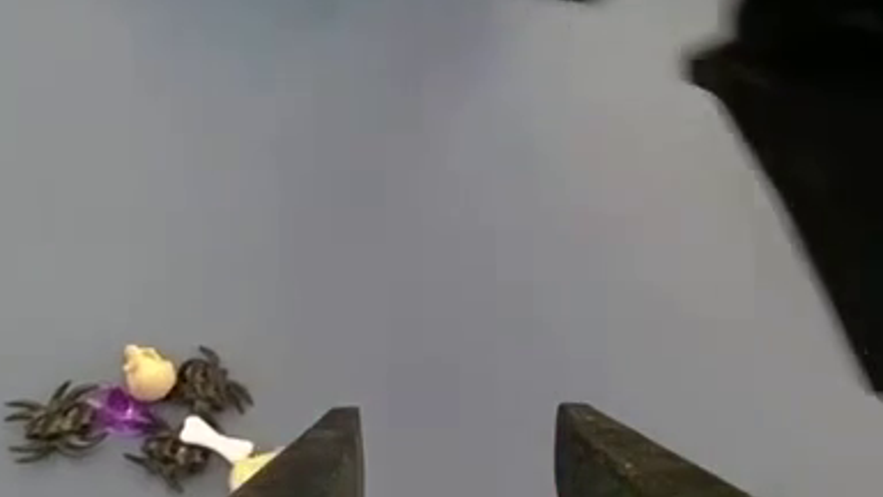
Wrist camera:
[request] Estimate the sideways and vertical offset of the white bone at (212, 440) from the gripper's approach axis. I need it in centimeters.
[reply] left 7.0 cm / down 7.1 cm
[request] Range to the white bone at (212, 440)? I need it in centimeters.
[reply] about 25.6 cm
